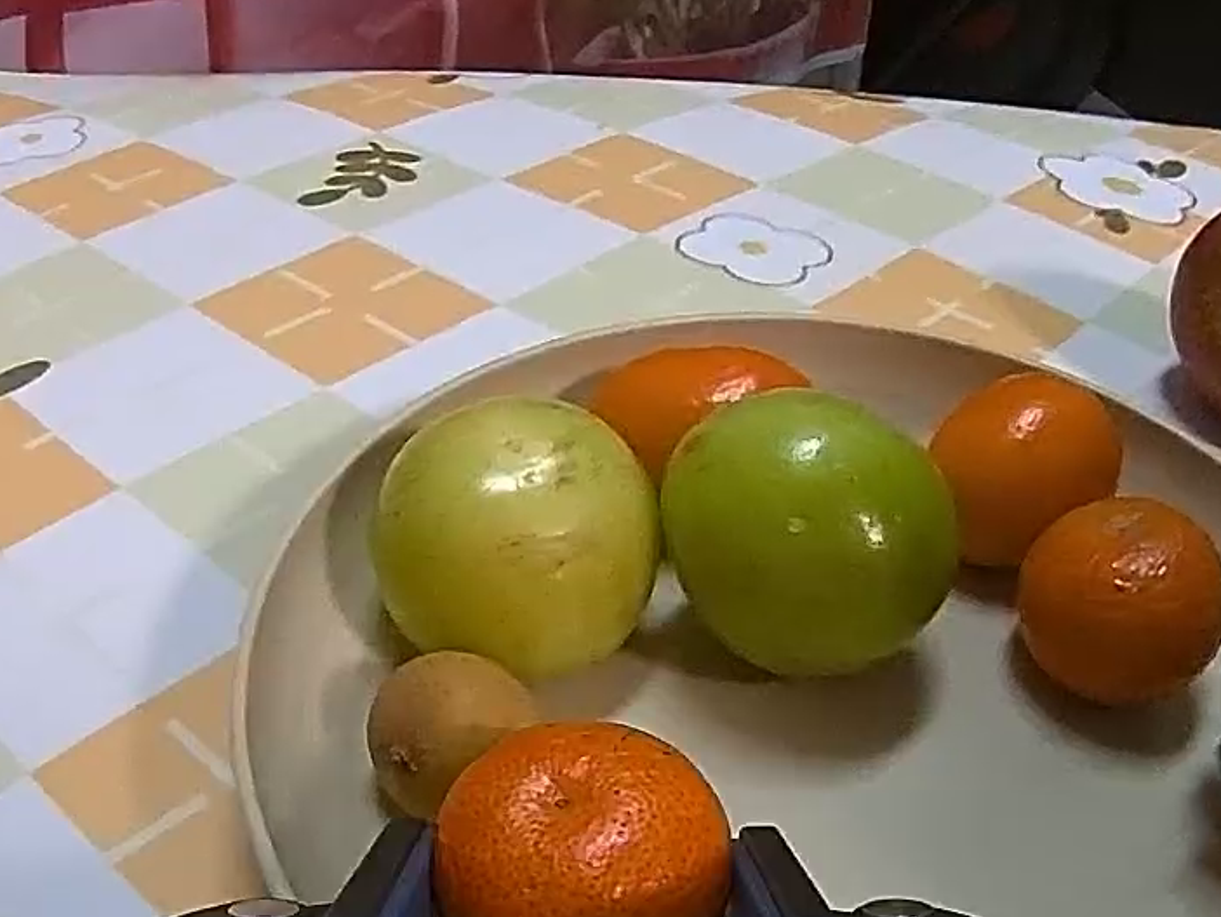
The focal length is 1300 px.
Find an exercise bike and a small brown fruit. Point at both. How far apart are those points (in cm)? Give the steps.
Exercise bike: pixel (1209, 32), depth ≈ 114.2 cm
Small brown fruit: pixel (439, 724), depth ≈ 18.0 cm
Gap in the image plane ≈ 86.3 cm
Depth gap = 114.2 - 18.0 = 96.2 cm
Straight-line distance = sqrt(gap in the image plane^2 + depth gap^2) = sqrt(86.3^2 + 96.2^2) = 129.2 cm
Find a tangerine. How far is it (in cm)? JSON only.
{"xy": [581, 865], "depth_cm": 13.5}
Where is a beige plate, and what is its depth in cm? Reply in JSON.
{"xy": [948, 763], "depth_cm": 20.7}
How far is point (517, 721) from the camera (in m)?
0.184
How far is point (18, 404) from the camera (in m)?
0.282
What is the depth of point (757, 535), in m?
0.192
